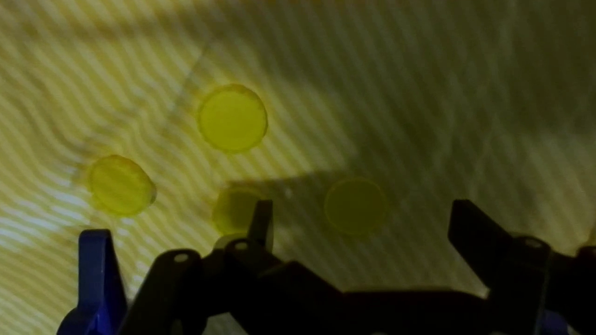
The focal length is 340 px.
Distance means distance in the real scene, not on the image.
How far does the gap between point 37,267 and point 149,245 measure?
6.6 cm

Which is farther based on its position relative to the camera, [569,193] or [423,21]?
[569,193]

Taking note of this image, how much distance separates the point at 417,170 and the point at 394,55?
57 millimetres

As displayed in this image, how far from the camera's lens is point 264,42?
145 mm

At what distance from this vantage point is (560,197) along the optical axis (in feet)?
0.54

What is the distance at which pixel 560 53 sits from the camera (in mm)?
135

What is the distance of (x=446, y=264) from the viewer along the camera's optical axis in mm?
187

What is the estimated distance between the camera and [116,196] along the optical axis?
17.4 centimetres

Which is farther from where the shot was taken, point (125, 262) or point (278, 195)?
point (125, 262)

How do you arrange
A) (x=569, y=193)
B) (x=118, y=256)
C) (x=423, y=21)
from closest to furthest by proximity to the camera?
(x=423, y=21)
(x=569, y=193)
(x=118, y=256)

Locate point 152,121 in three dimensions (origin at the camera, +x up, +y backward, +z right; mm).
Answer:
(22, -158, -68)

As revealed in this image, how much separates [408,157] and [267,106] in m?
0.07

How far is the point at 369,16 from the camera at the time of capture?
140mm

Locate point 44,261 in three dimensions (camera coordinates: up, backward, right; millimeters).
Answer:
(-52, -195, -146)

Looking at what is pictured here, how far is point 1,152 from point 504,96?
0.23 m

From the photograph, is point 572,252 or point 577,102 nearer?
point 577,102

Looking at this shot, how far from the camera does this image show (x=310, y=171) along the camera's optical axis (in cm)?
17.1

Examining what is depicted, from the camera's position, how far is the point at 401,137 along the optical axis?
6.36 inches

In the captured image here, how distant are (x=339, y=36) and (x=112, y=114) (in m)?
0.11

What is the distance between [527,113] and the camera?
15.0cm

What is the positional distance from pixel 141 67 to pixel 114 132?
3.5 cm

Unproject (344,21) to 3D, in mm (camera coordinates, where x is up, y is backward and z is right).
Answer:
(61, -141, 19)

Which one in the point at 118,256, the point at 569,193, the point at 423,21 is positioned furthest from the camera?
the point at 118,256
